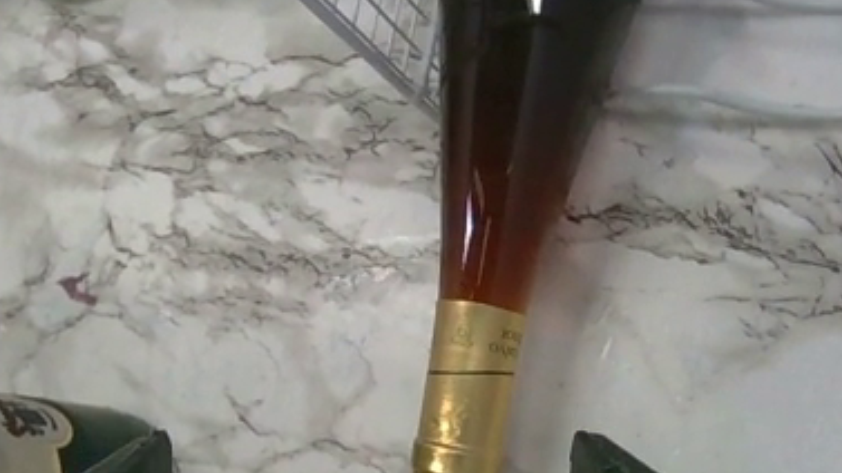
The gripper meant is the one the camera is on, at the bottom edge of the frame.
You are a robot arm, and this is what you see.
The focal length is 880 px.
What's the approach distance from the fingertips to the gold foil cap?
(a) 14.3 cm (b) 3.5 cm (c) 28.7 cm (d) 7.1 cm
Answer: d
